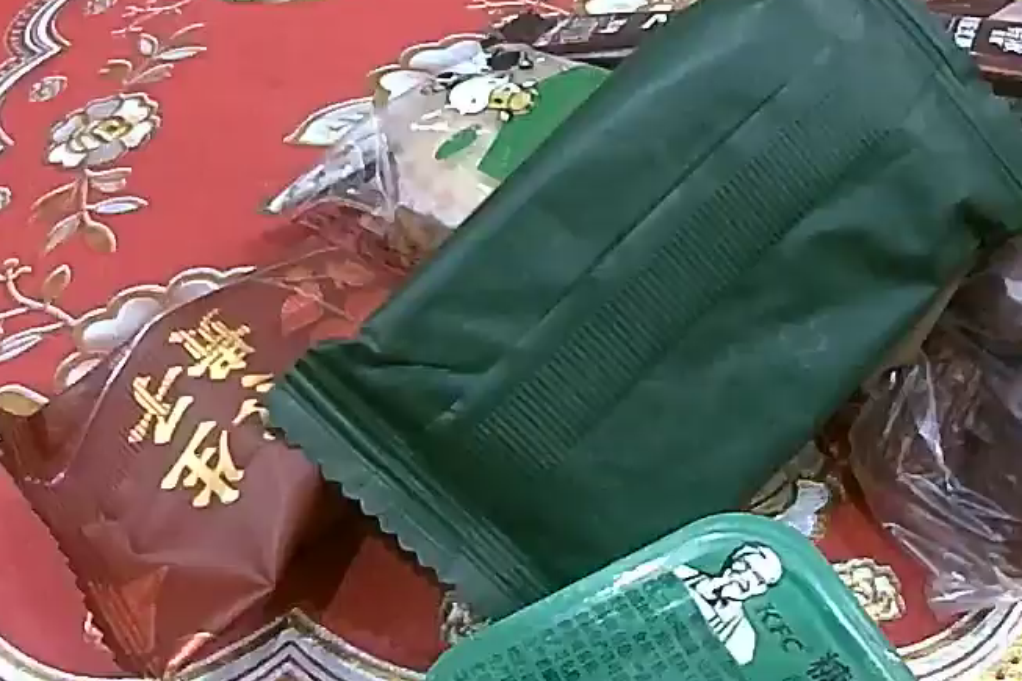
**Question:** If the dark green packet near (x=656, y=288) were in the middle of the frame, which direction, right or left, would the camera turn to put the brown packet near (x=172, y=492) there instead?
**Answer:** Left.

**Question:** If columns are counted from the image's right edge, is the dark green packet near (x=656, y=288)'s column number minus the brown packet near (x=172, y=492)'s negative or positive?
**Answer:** Negative.

